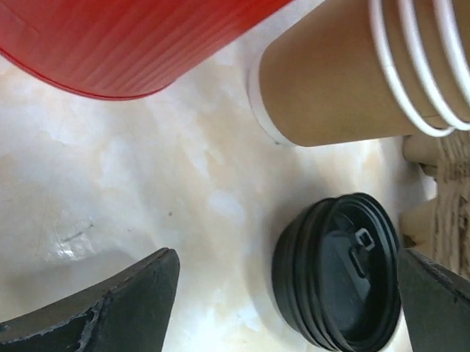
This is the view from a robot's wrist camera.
Q: Does the red cup near (x=111, y=46) lie on the left-hand or right-hand side of the gripper?
A: Left.
Q: Teleop check — nudging the hand 2 cm forward, would it still be short of the red cup near (x=111, y=46)? True or false?
A: True.
